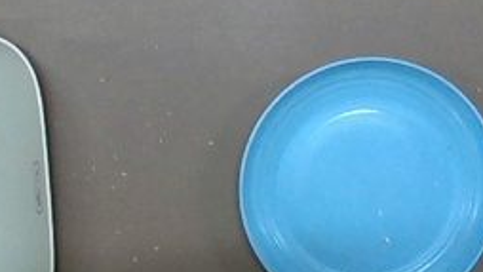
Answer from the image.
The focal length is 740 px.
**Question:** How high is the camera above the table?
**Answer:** 57.6 centimeters

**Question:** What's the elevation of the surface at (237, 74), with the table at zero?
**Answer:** 0.0 centimeters

